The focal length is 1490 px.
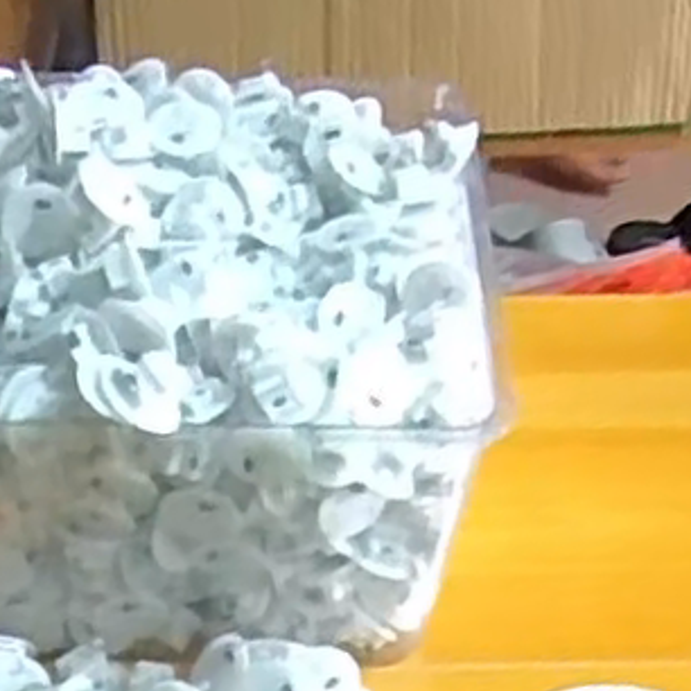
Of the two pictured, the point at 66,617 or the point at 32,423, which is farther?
the point at 66,617

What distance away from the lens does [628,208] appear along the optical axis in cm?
177.3

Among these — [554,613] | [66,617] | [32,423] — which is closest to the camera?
[32,423]

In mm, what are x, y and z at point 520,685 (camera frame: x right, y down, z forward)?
(81, 157, 677)

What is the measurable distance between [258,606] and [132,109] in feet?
0.78

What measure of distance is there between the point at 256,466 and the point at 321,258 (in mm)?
127

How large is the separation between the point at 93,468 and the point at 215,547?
0.06 m

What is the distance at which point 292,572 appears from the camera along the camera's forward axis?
2.003 feet

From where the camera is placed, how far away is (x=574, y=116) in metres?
0.96

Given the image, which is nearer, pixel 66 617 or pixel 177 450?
pixel 177 450

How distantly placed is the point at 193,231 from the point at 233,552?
0.473ft

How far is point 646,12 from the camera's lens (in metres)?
0.94

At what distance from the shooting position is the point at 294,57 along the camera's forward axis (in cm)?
92.6

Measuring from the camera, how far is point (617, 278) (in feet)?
4.78

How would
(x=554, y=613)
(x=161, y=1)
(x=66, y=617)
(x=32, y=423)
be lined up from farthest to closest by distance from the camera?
(x=161, y=1) > (x=554, y=613) > (x=66, y=617) > (x=32, y=423)

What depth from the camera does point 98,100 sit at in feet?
2.27

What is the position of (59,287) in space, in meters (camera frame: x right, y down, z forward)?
(-0.118, -0.023, 0.619)

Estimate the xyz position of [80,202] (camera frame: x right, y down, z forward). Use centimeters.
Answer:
(-11.3, -6.0, 64.0)

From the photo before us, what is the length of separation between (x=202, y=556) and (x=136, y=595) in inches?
1.39

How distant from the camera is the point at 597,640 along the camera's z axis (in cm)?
71.1

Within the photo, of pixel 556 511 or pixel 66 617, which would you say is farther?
pixel 556 511

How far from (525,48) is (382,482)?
1.469ft

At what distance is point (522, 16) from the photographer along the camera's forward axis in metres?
0.94
